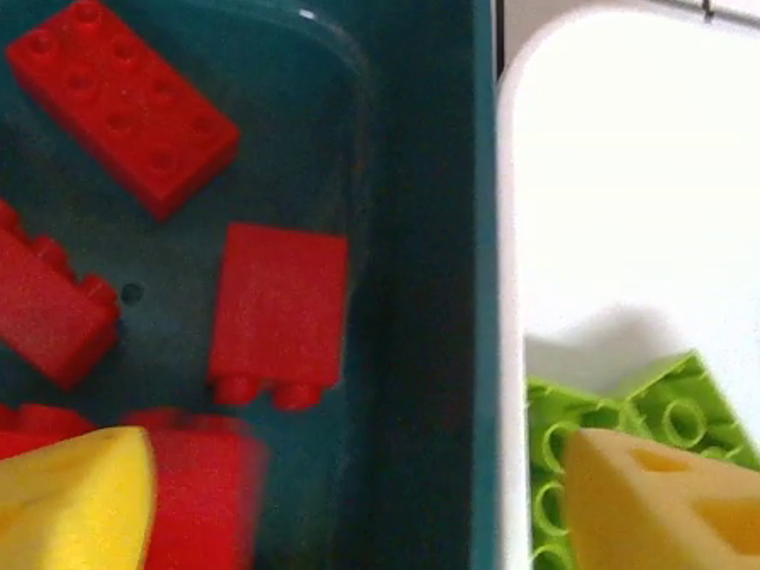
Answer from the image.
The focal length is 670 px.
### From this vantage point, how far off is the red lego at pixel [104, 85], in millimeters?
Roughly 190 mm.

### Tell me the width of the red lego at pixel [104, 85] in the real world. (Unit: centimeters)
Roughly 3.3 cm.

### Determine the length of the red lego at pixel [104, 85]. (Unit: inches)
Roughly 2.6 in.

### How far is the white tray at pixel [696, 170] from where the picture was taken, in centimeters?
Roughly 24.8 cm.

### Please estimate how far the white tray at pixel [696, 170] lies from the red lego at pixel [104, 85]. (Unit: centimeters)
Roughly 20.8 cm.

